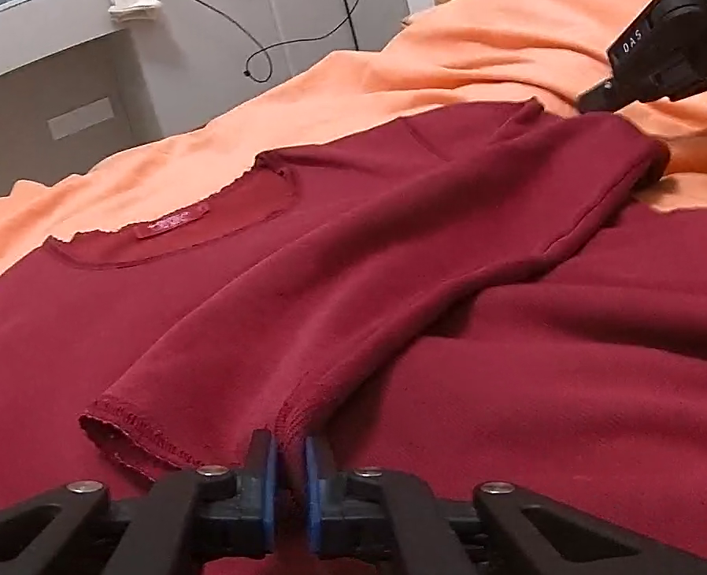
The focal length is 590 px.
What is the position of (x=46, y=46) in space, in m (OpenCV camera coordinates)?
(-0.867, -0.708, 1.438)

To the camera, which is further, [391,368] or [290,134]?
[290,134]

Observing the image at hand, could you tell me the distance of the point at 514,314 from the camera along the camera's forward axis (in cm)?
19.2

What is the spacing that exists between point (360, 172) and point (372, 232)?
0.652 ft

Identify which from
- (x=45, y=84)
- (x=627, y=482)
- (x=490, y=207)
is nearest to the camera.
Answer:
(x=627, y=482)

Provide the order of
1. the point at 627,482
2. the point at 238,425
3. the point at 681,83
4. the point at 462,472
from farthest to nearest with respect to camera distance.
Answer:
the point at 681,83
the point at 238,425
the point at 462,472
the point at 627,482

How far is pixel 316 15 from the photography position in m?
1.829

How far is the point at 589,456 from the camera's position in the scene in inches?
5.55

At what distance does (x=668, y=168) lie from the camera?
0.331m

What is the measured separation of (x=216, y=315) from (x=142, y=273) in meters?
0.159

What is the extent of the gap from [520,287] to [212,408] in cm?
11.0

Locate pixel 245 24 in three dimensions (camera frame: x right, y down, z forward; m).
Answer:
(-0.327, -0.836, 1.724)

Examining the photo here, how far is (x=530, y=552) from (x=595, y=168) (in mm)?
259

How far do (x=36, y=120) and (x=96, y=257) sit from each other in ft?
6.284

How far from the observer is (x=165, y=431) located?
0.166 m

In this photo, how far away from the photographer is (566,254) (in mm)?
228

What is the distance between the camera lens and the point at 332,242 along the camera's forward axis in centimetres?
22.1

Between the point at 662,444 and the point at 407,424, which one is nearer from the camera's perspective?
the point at 662,444

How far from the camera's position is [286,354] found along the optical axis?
0.187 meters

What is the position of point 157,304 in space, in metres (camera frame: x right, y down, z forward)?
(-0.101, 0.008, 0.292)

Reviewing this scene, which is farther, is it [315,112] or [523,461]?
[315,112]

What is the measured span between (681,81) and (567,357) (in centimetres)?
25.4

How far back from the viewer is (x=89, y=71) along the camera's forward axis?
1961 millimetres
